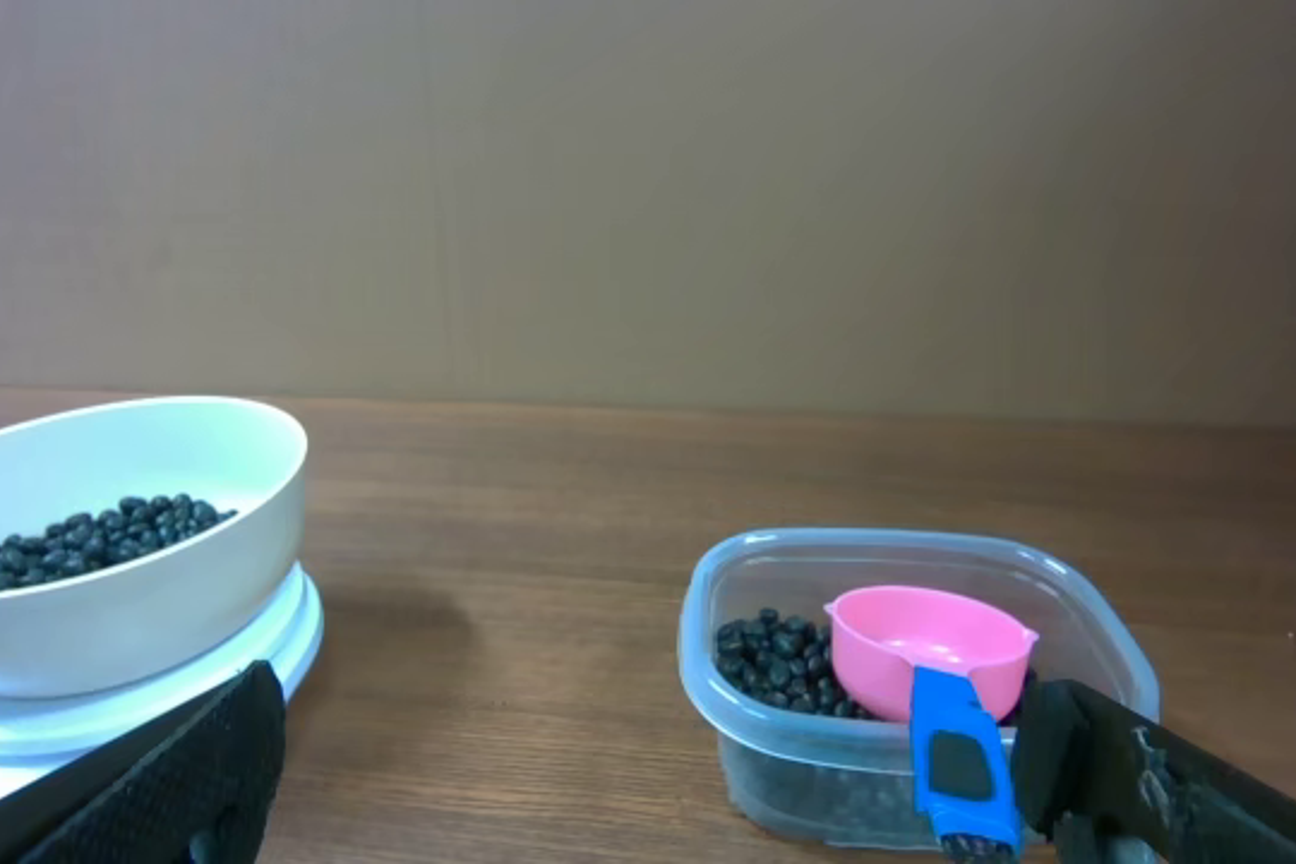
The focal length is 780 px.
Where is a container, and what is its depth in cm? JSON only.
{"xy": [817, 769], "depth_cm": 25.2}
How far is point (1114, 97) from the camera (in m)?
0.515
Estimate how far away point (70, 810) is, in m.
0.062
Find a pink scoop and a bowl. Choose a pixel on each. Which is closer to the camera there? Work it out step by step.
Pink scoop: pixel (906, 627), depth: about 31.9 cm
Bowl: pixel (80, 634), depth: about 26.5 cm
Comparison: 26.5 < 31.9
Closer: bowl
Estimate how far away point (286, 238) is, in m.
0.603
